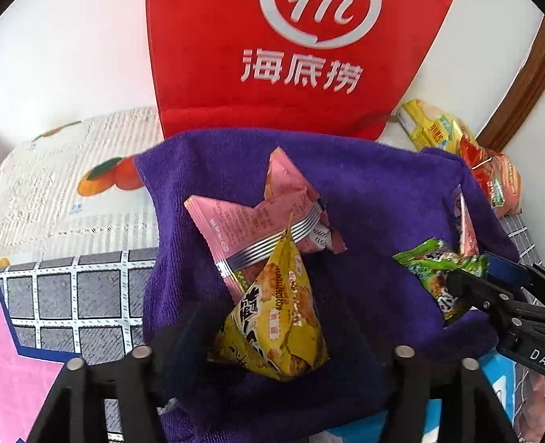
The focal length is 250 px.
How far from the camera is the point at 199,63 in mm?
144

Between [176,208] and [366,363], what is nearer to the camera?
[366,363]

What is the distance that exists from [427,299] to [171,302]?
7.57 inches

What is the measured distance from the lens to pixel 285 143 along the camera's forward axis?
195 millimetres

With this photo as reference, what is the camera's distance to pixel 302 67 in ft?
0.526

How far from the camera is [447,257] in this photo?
15.3 centimetres

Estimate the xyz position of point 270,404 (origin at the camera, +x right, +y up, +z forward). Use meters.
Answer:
(-0.001, -0.100, 0.108)

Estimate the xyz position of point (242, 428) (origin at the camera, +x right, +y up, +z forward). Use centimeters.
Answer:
(-1.4, -9.4, 8.3)

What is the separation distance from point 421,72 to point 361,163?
0.852 feet

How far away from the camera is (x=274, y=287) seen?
3.75 inches

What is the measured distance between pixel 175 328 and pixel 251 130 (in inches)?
6.18

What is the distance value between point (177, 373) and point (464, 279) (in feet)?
0.565

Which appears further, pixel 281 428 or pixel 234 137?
pixel 234 137

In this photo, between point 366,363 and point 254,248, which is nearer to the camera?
point 366,363

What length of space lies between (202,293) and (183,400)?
2.43 inches

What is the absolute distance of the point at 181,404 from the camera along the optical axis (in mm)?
75

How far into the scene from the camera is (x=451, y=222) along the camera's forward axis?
22.3cm

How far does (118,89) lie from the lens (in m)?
0.224

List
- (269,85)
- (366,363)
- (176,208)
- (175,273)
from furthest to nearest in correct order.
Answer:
(269,85) → (176,208) → (175,273) → (366,363)

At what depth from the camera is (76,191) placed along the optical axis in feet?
0.572

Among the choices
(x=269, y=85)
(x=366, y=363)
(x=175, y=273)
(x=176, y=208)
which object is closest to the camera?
(x=366, y=363)

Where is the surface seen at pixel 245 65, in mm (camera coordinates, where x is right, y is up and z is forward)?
(-19, 115, 153)

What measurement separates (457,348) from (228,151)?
0.258 meters
